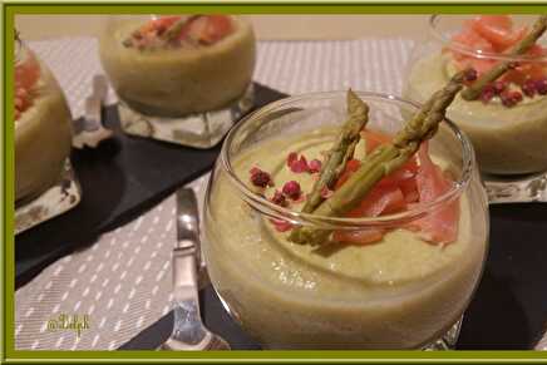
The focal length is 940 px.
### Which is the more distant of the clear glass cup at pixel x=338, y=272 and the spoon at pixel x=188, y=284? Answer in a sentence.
My answer is the spoon.

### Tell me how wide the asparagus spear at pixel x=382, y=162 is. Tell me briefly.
About 0.8 cm across.

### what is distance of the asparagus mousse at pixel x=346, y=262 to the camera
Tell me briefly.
Roughly 26.0 cm from the viewpoint.

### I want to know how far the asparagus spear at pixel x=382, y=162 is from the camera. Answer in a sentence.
The camera is 26.9 cm from the asparagus spear at pixel x=382, y=162.

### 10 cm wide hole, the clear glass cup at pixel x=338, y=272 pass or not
Yes

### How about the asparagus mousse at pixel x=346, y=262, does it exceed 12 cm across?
No

